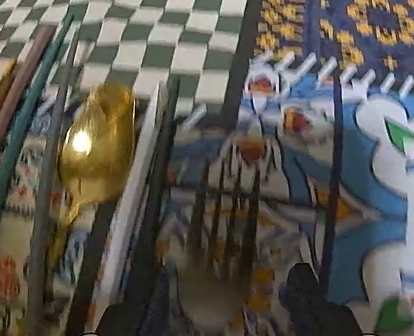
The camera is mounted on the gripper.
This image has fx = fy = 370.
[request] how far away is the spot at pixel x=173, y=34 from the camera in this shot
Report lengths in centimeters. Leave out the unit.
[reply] 17.4
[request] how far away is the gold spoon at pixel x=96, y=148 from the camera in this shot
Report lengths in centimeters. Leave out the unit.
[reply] 13.1
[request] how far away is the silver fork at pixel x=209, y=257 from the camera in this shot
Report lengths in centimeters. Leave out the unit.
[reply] 12.7
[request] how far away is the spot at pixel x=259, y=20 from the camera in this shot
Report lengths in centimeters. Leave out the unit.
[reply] 17.5
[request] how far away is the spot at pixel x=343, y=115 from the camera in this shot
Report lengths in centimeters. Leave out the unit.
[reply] 14.8
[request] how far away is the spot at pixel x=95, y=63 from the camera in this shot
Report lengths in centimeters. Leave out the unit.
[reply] 16.9
